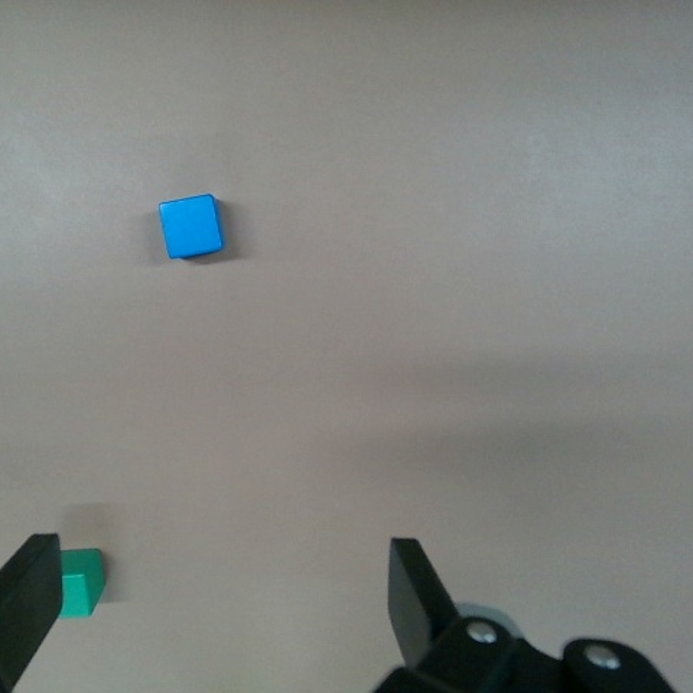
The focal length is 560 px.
distance from fingertips to the blue block located at 192,230 - 375 millimetres.
